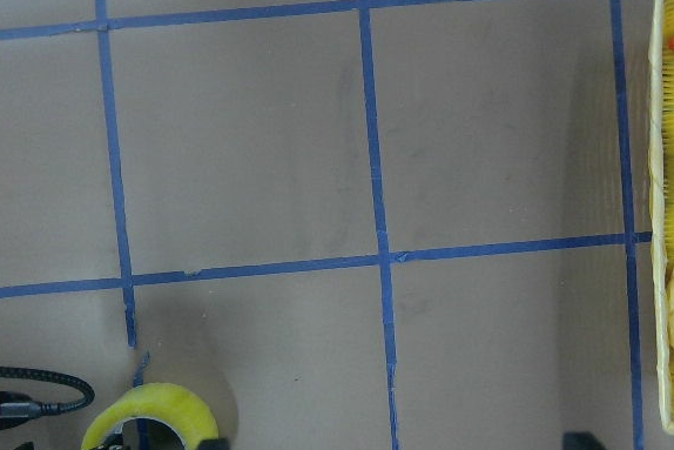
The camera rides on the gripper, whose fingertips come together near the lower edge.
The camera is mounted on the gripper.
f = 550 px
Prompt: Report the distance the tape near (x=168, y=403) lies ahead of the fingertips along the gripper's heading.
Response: 30.8 centimetres

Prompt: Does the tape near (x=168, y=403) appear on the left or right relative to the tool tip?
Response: left

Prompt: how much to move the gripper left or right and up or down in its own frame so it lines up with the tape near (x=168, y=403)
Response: 17.6 centimetres to the left / 10.9 centimetres down

